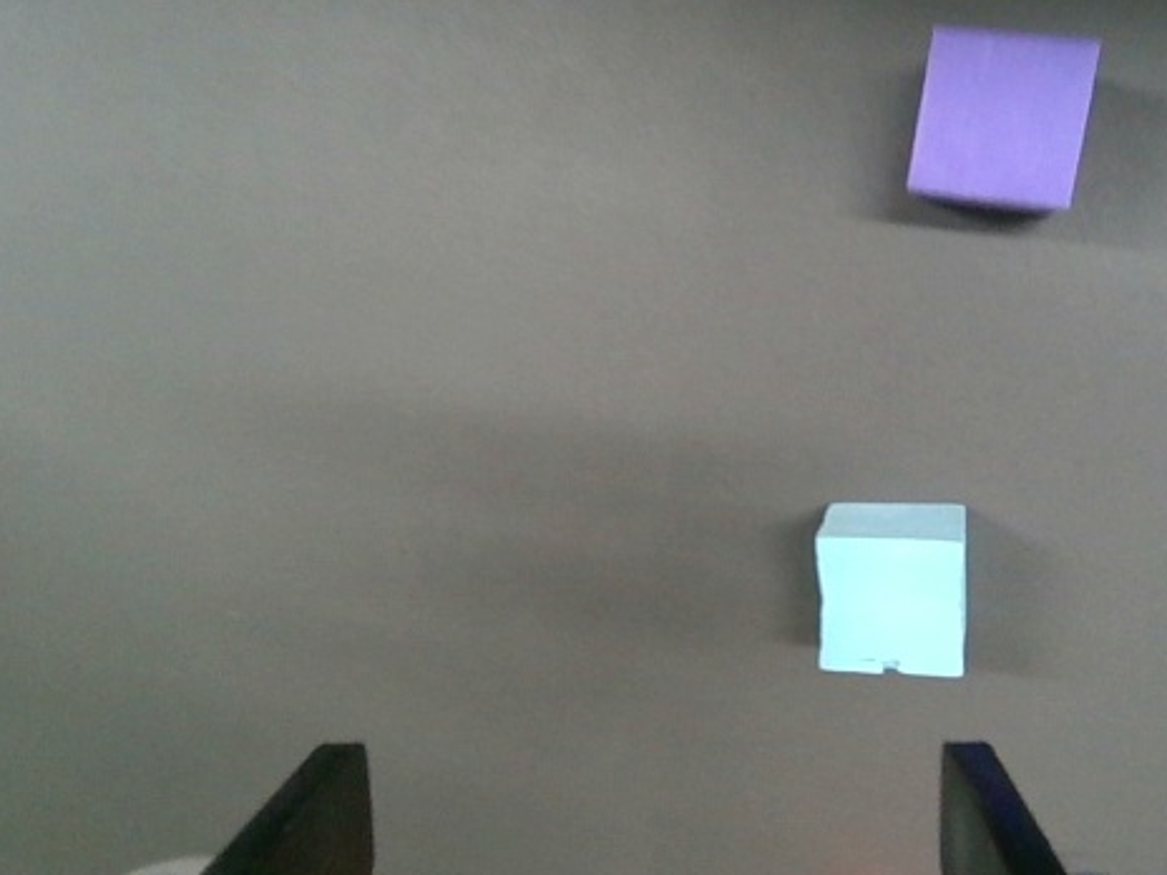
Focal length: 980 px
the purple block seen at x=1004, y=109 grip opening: 6.0 centimetres.
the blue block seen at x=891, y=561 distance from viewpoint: 39.4 centimetres.
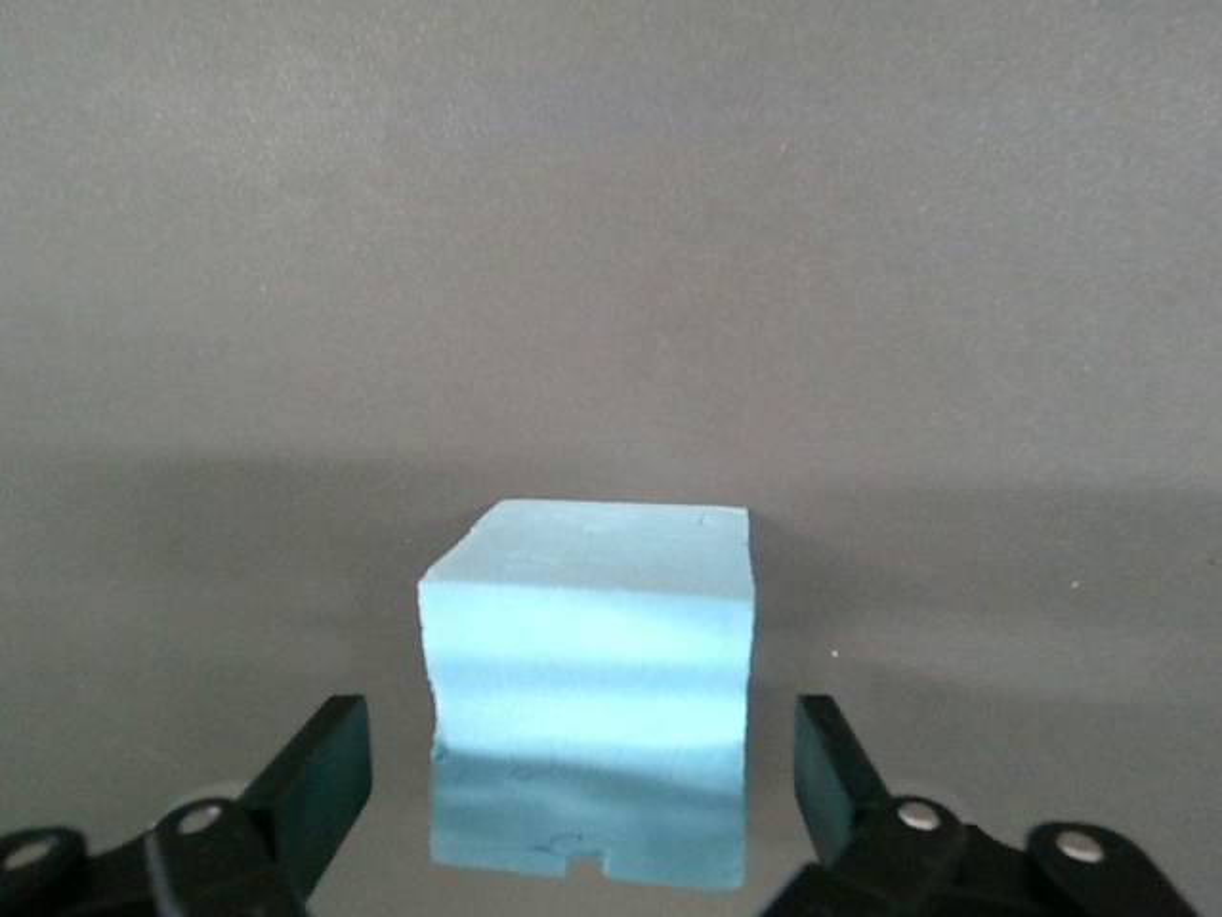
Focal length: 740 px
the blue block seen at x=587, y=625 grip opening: 5.7 centimetres.
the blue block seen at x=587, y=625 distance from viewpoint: 13.1 centimetres.
